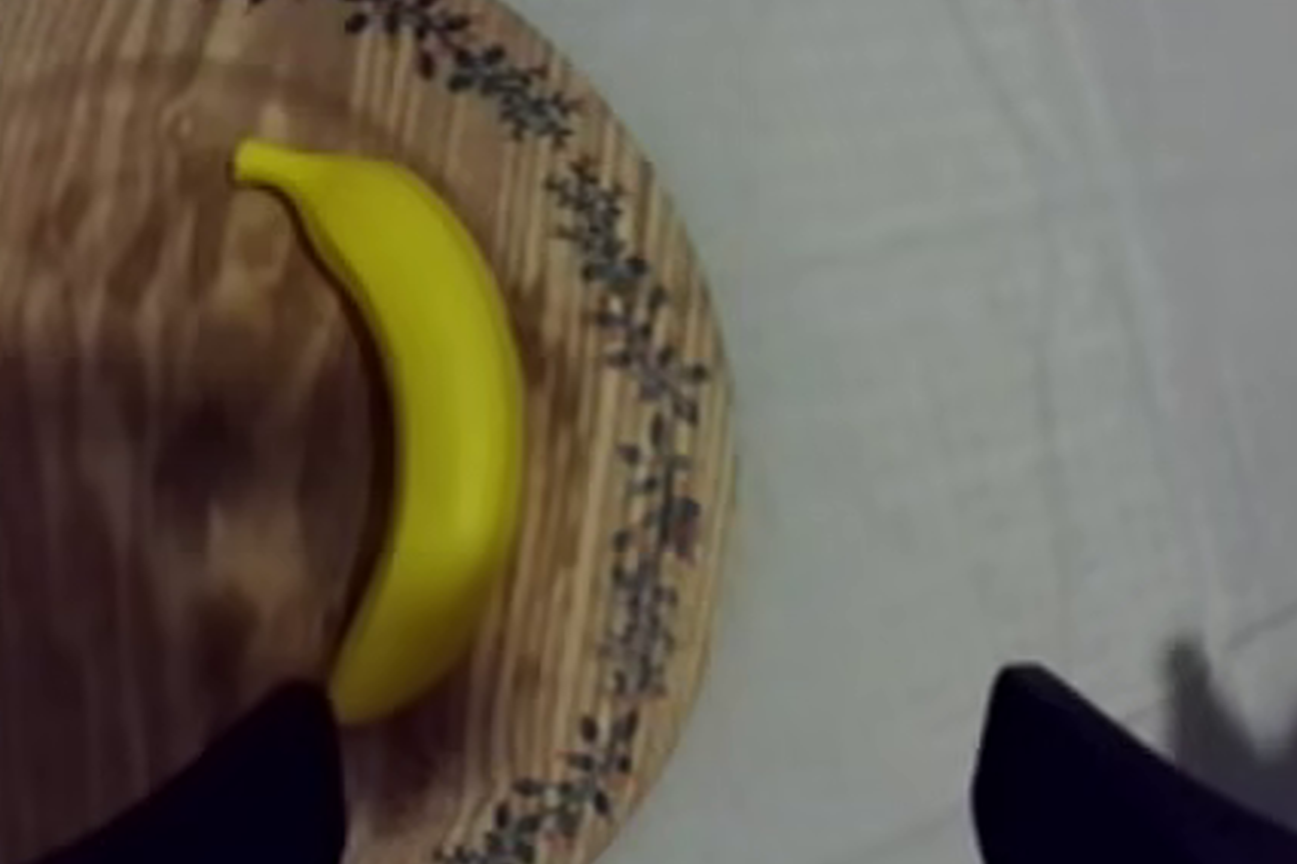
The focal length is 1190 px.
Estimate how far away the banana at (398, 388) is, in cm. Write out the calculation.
Physical size ≈ 13.8 cm
Opposite edges: (356, 155), (450, 666)
Apparent size = sqrt((450 - 356)^2 + (666 - 155)^2) = 520 px
Distance = focal length * physical size / apparent size = 1190 * 13.8 / 520 = 31.6 cm
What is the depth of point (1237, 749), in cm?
37.9
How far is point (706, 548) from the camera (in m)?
0.326
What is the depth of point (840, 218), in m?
0.366
